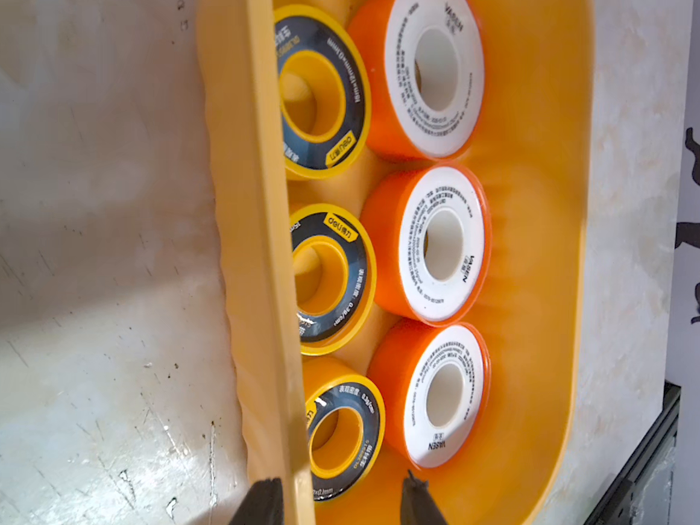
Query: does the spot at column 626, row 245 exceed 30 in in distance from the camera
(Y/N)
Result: N
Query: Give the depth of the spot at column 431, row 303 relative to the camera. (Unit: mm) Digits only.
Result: 186
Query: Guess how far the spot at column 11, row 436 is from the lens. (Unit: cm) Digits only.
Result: 10.9
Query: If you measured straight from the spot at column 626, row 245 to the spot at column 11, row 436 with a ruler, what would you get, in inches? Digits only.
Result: 19.0
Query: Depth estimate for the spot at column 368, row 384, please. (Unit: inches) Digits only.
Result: 6.7
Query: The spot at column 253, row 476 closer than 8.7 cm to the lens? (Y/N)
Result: N
